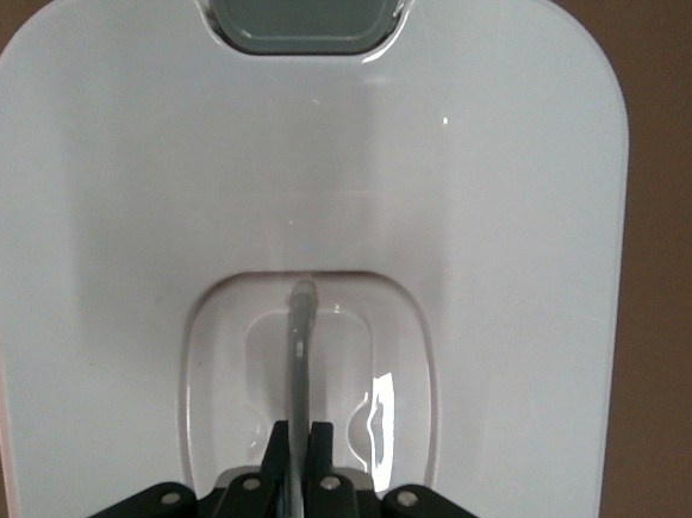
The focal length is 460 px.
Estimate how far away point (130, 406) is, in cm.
17.7
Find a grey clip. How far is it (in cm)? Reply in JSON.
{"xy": [305, 22], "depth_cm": 15.3}
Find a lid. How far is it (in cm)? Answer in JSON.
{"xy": [482, 238], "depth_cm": 16.8}
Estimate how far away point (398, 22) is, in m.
0.153
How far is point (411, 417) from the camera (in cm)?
18.1
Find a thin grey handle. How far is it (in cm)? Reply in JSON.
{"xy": [300, 339], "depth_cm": 16.5}
